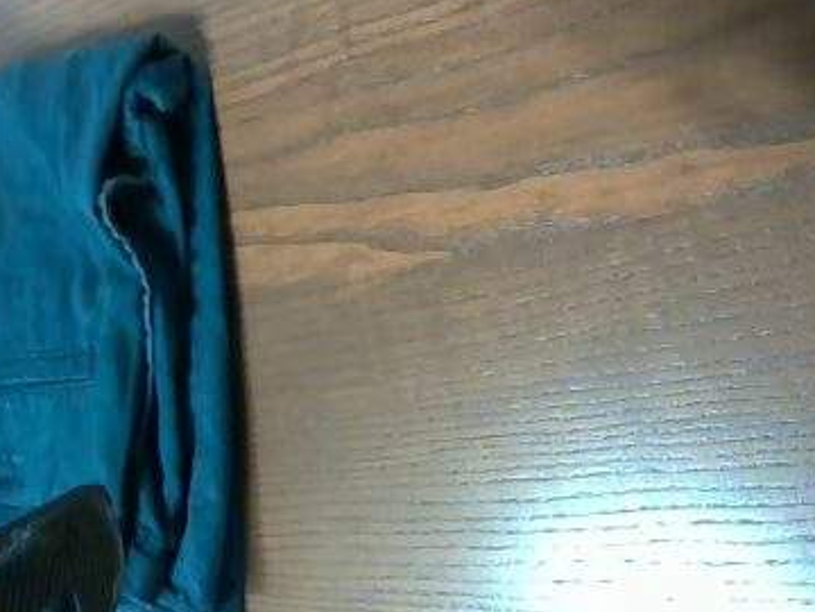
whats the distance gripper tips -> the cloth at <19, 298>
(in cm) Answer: ~31.3 cm.
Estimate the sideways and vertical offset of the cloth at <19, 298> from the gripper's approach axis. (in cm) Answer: Left by 20.7 cm, then down by 7.6 cm.
